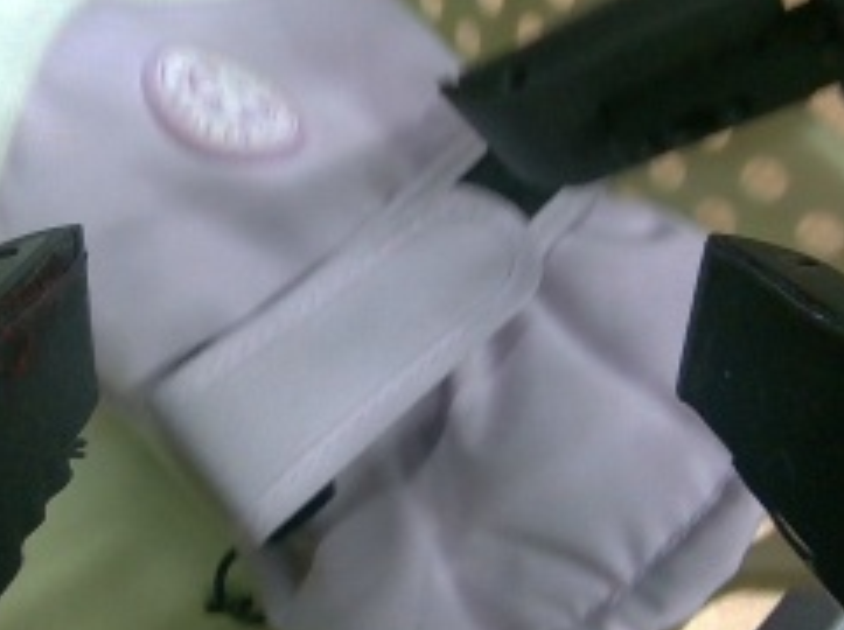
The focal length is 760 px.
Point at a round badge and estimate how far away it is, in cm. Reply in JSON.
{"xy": [222, 110], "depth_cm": 13.2}
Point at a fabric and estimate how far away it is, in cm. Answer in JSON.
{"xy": [152, 78], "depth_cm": 13.2}
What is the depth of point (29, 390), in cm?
7.5
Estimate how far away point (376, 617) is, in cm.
11.6
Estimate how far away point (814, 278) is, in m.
0.08
